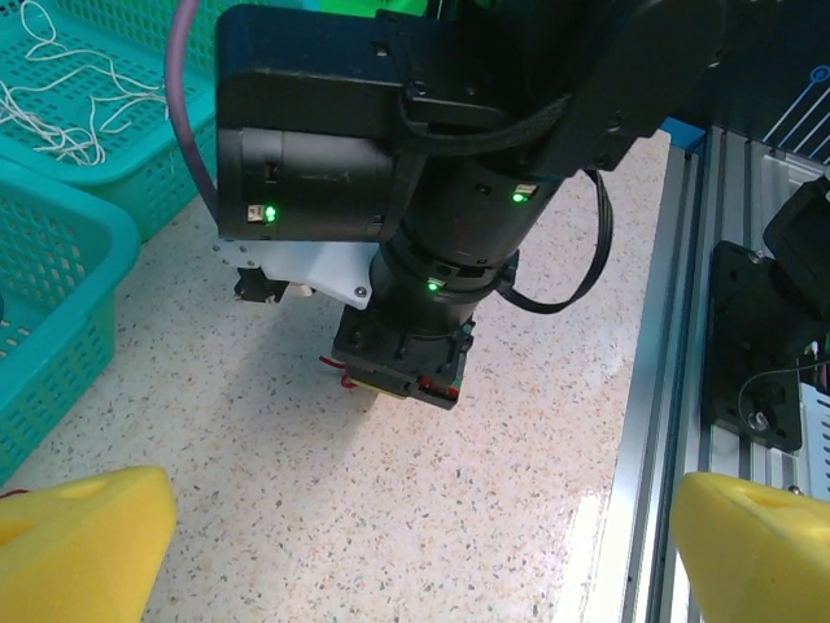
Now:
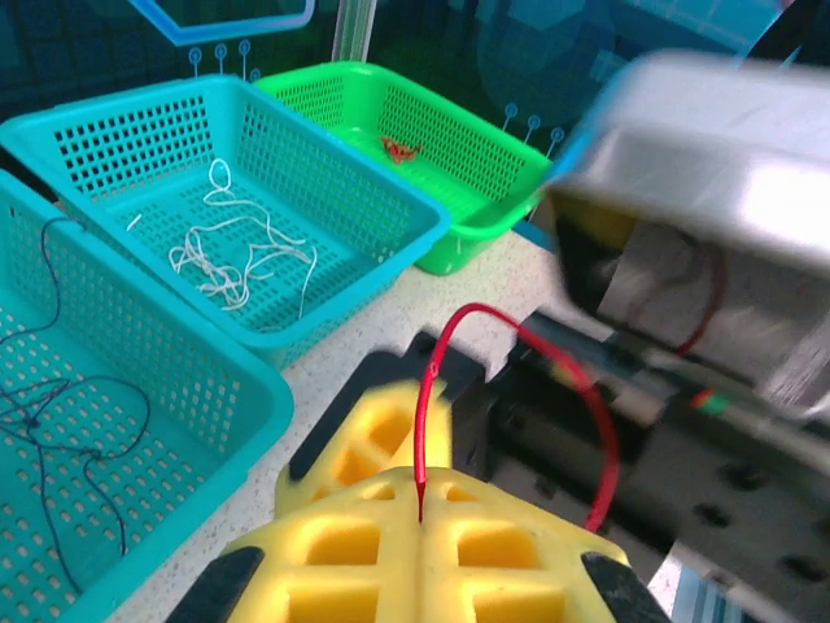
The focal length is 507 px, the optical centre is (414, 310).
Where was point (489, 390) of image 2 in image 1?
moved
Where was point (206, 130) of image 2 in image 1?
out of view
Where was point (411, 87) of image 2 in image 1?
out of view
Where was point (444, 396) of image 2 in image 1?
moved
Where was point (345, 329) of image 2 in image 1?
hidden
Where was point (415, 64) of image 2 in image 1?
out of view
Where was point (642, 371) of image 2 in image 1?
moved
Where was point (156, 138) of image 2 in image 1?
out of view
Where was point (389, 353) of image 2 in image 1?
moved
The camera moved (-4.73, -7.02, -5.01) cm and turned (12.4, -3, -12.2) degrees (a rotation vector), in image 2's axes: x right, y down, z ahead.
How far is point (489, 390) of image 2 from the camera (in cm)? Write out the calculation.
Match in image 1: it moved, so can't triangulate
Depth by eye ≈ 13.9 cm
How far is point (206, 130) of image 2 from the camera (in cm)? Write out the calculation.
Match in image 1: out of view, so can't triangulate
Depth by eye ≈ 59.9 cm
